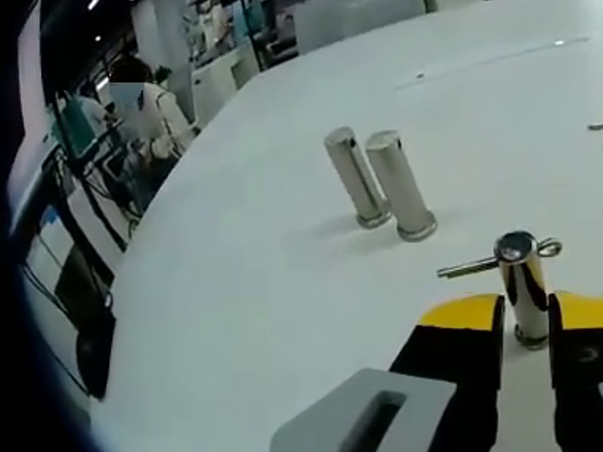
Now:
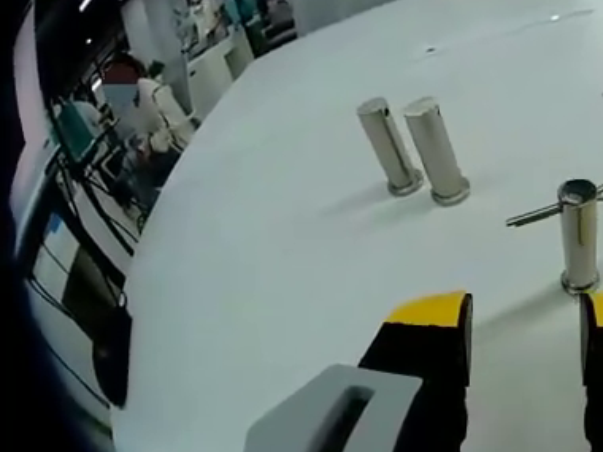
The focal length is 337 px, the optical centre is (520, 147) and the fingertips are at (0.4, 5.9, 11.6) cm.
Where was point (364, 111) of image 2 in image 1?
[330, 141]
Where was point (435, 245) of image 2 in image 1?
[396, 280]
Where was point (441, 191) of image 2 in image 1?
[406, 226]
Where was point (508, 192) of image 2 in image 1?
[475, 230]
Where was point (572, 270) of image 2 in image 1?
[523, 323]
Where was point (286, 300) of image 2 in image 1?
[258, 321]
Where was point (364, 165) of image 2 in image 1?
[335, 193]
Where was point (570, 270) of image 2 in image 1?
[521, 323]
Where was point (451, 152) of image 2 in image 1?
[414, 187]
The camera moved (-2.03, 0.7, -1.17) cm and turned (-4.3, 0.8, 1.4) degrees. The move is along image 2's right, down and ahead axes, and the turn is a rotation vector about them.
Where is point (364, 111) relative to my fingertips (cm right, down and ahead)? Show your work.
Match in image 1: (330, 141)
Lens distortion: too large to triangulate
Estimated depth ≈ 18.2 cm
Right of the camera ≈ -9.1 cm
Down from the camera ≈ -2.1 cm
Offset = (right, down, depth) − fingertips = (-9.1, -2.1, 18.2) − (0.4, 5.9, 11.6) = (-9.5, -8.0, 6.6) cm
Between the fingers? no
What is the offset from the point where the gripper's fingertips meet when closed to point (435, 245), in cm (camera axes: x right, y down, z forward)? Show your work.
Match in image 1: (396, 280)
Lens distortion: too large to triangulate
Estimated depth ≈ 18.0 cm
Right of the camera ≈ -4.8 cm
Down from the camera ≈ 5.5 cm
Offset = (right, down, depth) − fingertips = (-4.8, 5.5, 18.0) − (0.4, 5.9, 11.6) = (-5.2, -0.4, 6.4) cm
Between the fingers? no
